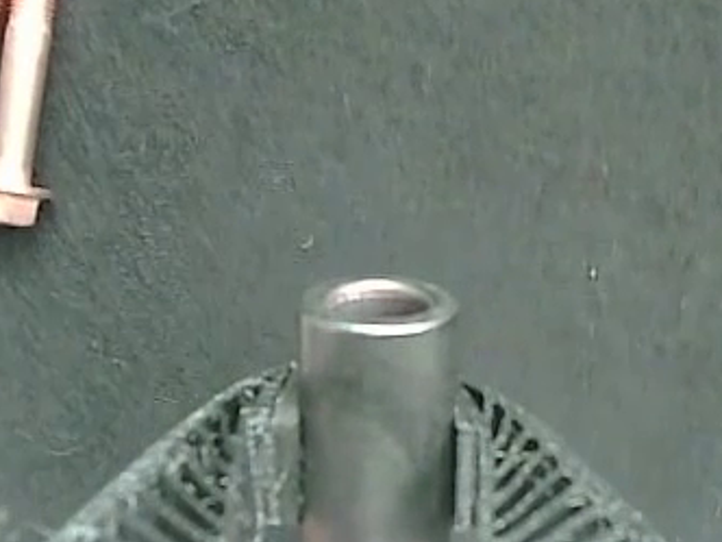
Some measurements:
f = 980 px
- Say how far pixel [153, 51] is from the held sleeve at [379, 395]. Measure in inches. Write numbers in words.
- Six inches.
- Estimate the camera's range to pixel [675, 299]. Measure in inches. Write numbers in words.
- Nine inches.
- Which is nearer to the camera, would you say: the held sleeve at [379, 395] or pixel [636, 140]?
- The held sleeve at [379, 395].
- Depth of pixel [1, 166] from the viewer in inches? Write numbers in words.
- Nine inches.
